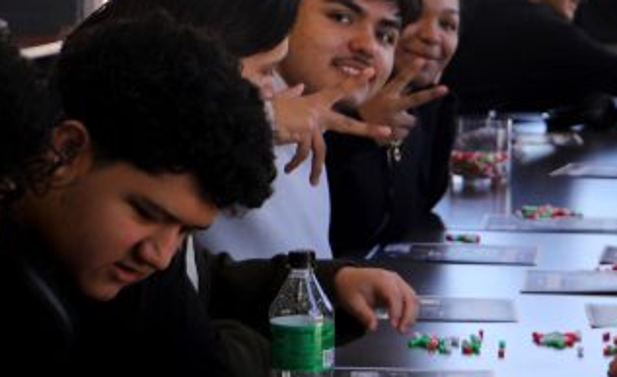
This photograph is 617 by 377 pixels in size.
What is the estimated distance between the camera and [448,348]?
98.0 inches

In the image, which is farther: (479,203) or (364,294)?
(479,203)

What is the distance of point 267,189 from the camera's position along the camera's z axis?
186cm

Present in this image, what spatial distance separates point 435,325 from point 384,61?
771 millimetres

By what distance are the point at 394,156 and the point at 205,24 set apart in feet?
3.91

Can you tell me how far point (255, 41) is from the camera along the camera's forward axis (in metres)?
2.43

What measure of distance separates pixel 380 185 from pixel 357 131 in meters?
0.67

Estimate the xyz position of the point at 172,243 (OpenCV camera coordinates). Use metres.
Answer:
(-0.13, 0.05, 1.83)

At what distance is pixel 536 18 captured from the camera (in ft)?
18.3

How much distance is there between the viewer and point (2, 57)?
1420 mm

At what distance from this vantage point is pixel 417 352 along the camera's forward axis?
2.48m

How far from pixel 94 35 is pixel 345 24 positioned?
4.68 ft

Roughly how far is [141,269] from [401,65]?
234cm

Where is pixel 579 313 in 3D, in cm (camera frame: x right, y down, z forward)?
(39, 18, 274)

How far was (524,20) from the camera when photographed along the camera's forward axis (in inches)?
220

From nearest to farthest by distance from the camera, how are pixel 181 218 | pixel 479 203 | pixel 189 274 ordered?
pixel 181 218 < pixel 189 274 < pixel 479 203

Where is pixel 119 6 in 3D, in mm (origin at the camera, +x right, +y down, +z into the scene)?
(-234, -225, 2347)

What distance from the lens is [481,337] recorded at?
2.56 meters

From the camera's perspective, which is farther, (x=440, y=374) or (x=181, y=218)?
(x=440, y=374)

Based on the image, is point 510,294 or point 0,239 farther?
point 510,294

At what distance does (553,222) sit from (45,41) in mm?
3457

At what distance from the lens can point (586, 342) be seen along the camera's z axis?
2.52 m

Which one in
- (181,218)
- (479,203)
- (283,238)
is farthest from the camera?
(479,203)
